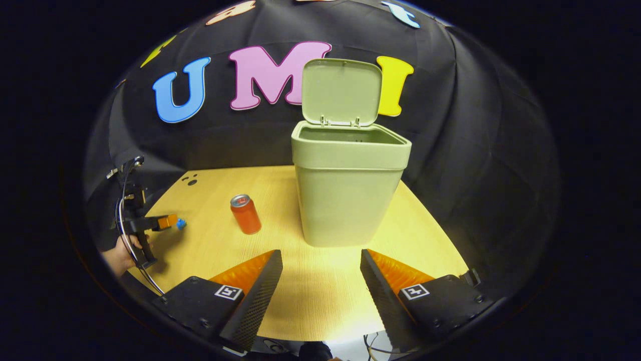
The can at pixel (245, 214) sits fourteen inches from the camera.
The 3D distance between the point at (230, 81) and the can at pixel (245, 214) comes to twenty inches.
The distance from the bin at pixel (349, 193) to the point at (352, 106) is ten inches.
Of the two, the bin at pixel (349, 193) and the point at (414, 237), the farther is the point at (414, 237).
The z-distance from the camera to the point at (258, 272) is four inches.
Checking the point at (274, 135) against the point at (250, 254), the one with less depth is the point at (250, 254).
